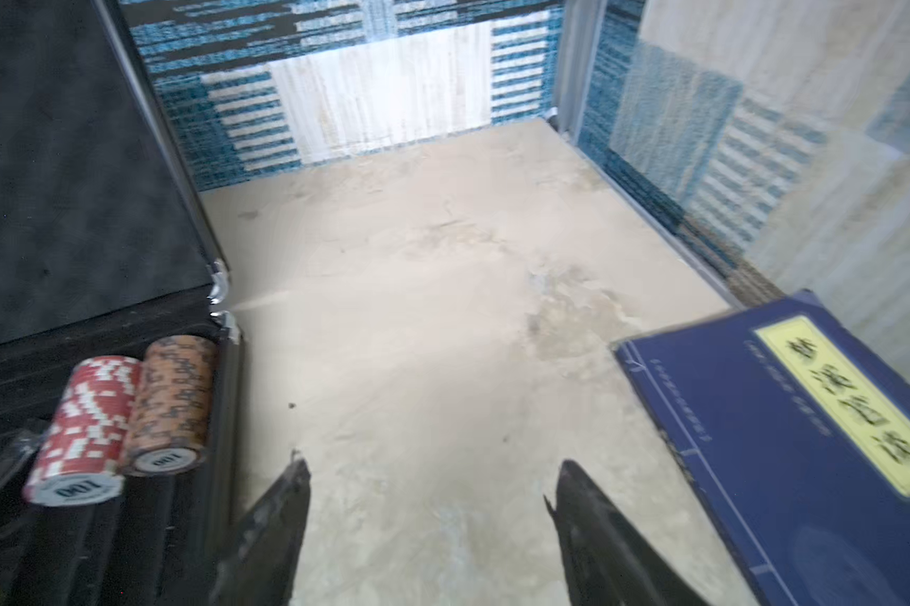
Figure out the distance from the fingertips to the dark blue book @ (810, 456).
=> approx. 9 in
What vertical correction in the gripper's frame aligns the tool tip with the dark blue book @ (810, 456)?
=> down 3 in
